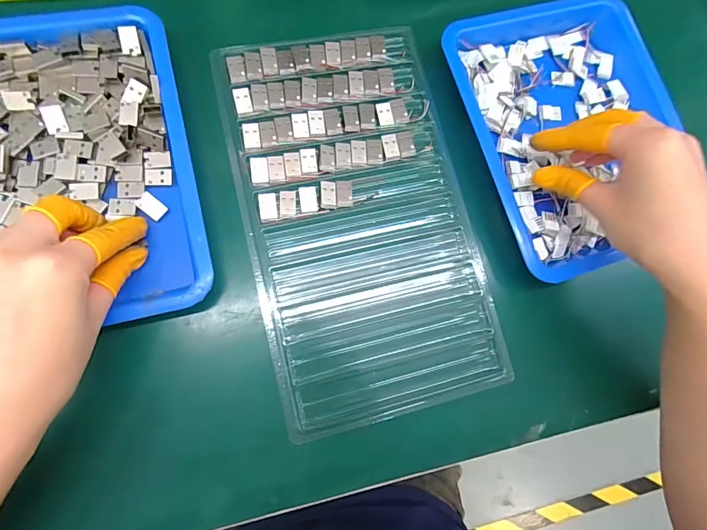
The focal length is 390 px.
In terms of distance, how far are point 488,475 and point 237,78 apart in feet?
3.556

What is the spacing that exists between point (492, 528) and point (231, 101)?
3.771ft

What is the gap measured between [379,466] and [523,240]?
19.0 cm

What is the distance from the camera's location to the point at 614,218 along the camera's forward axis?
0.247m

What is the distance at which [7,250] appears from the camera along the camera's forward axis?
0.609 feet

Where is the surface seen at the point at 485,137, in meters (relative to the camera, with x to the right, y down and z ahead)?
(0.099, -0.096, 0.296)

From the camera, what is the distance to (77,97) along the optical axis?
0.877 feet

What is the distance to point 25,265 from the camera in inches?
7.22

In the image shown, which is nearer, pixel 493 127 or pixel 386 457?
pixel 386 457

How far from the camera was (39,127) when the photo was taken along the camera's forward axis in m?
0.264

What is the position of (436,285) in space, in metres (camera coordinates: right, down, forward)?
(0.063, 0.015, 0.296)

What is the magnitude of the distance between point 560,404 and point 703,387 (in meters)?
0.086

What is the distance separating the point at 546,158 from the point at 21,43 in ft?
1.274

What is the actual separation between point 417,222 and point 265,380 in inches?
6.27

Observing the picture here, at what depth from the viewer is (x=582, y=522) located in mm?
972

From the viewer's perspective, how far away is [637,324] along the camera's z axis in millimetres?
297

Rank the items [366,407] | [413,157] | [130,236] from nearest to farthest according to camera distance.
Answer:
[130,236]
[366,407]
[413,157]

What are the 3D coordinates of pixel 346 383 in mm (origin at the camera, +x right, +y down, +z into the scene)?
(-5, 83, 275)

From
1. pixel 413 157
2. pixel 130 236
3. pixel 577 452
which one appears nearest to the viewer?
pixel 130 236

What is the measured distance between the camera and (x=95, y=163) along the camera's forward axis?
0.267 meters

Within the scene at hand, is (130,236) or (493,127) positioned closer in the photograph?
(130,236)

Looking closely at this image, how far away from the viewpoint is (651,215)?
0.228 meters

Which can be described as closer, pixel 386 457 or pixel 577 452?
pixel 386 457
